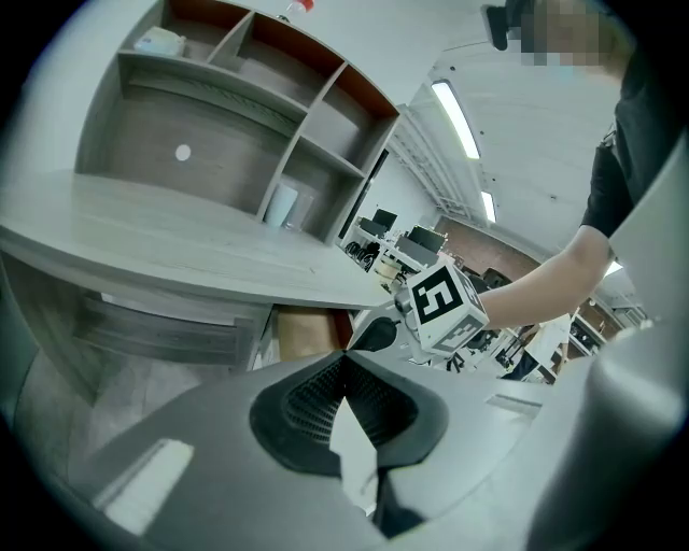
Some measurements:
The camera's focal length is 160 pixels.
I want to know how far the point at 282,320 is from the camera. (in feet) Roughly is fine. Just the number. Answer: 1
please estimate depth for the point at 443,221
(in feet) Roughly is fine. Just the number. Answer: 16
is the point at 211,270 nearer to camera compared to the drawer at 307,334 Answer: Yes.
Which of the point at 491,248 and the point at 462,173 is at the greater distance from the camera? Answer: point at 491,248
